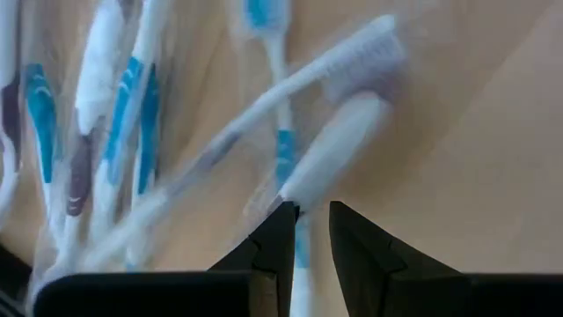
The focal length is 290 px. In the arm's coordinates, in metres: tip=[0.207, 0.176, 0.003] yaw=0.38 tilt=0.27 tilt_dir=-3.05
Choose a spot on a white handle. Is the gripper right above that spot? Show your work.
White handle: at (330, 154)
Where the gripper would land: (314, 200)
Offset right in the image ≈ 0.006 m
Offset up in the image ≈ 0.020 m
Image right, in the arm's axes = (cos(yaw), sin(yaw)) = (cos(0.38), sin(0.38)) = (0.929, 0.371)
Image up, in the arm's axes = (-sin(yaw), cos(yaw)) = (-0.371, 0.929)
Move = offset right · image right + offset up · image up = 0.006 · (0.929, 0.371) + 0.020 · (-0.371, 0.929) = (-0.002, 0.021) m
Goal = tip + move = (0.207, 0.176) + (-0.002, 0.021) = (0.205, 0.197) m
Distance to move = √((-0.002)² + 0.021²) = 0.021 m
Lined up (within 0.02 m)? 0.021 ≥ 0.02, so no
